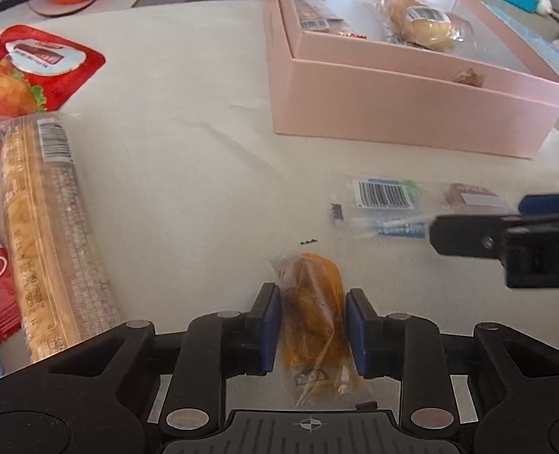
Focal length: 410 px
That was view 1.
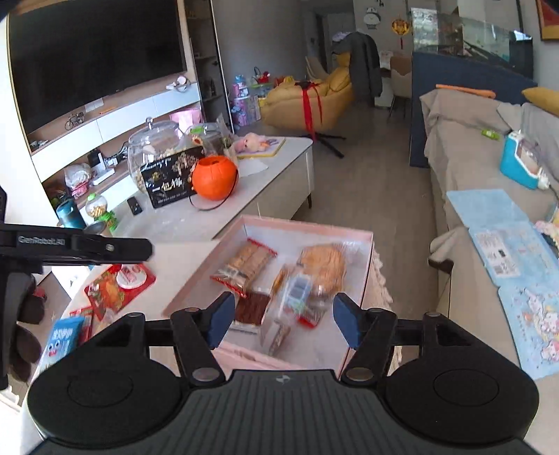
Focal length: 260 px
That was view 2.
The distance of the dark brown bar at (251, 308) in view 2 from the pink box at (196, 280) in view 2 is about 0.080 m.
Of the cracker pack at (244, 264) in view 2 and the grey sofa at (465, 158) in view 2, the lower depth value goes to the cracker pack.
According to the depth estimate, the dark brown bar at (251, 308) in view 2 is 0.328 m from the camera.
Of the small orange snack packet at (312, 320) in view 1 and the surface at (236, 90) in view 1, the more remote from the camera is the surface at (236, 90) in view 1.
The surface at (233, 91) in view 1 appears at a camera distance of 0.263 m.
